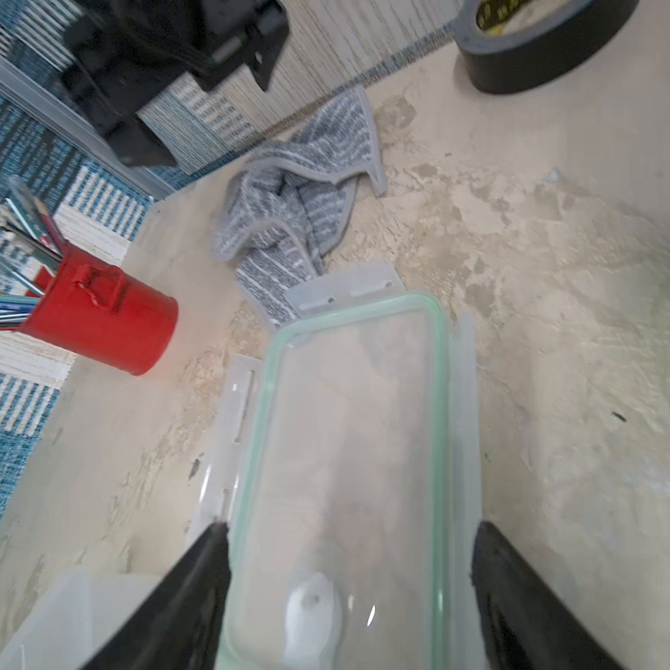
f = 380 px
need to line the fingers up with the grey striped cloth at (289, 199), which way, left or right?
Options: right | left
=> left
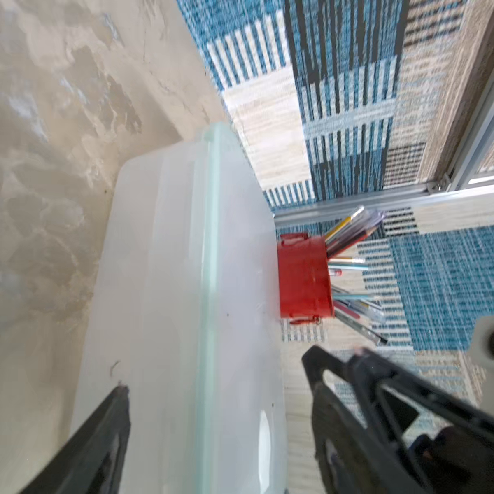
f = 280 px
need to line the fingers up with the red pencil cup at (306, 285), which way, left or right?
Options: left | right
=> right
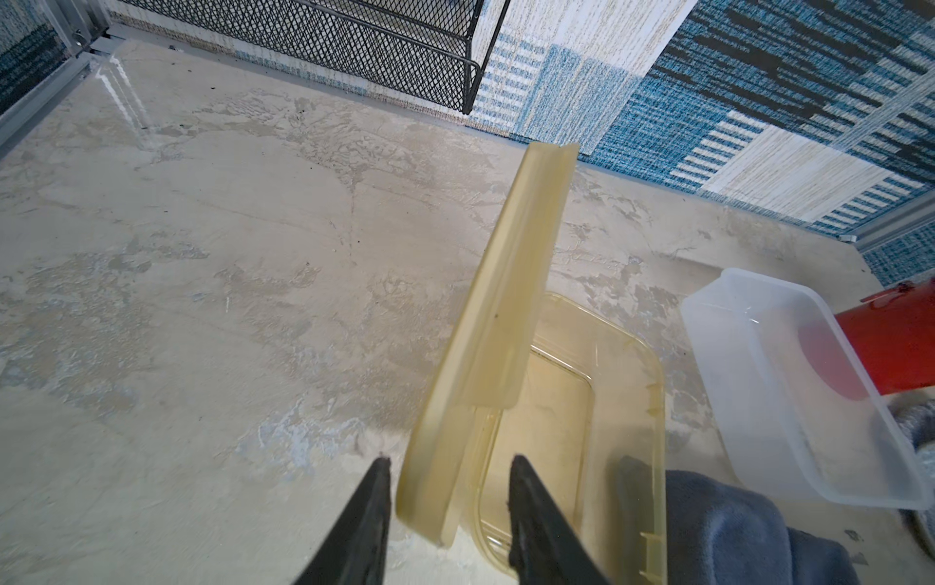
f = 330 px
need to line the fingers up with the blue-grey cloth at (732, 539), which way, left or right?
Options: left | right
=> right
